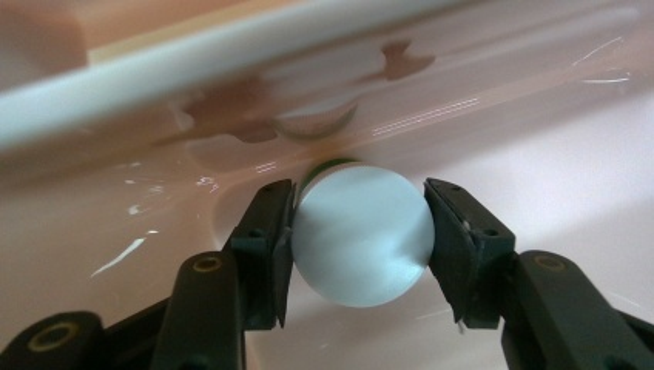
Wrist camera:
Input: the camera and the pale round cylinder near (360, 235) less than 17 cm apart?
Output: yes
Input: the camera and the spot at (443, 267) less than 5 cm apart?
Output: no
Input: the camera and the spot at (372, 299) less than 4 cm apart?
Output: no
